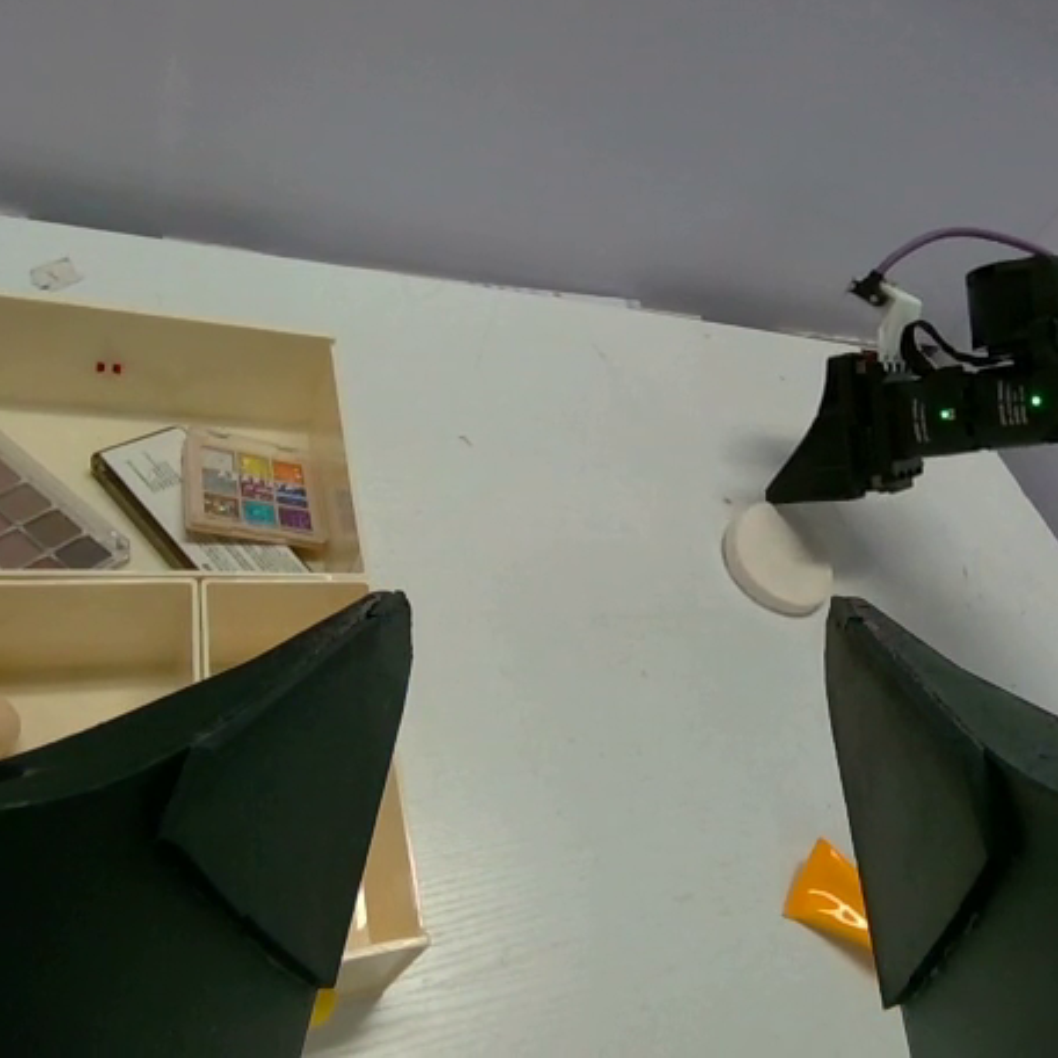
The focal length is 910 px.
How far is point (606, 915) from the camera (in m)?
0.45
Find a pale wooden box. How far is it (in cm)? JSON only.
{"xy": [84, 646], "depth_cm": 40.2}
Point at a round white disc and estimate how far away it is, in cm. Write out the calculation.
Pixel: (769, 560)
Edge pixels: (731, 520), (815, 607)
Apparent span = sqrt((815 - 731)^2 + (607 - 520)^2) = 121 px
Real span: about 8.7 cm
Depth = focal length * real span / apparent span = 910 * 8.7 / 121 = 65.4 cm
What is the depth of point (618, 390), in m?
0.72
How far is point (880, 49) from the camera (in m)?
0.71
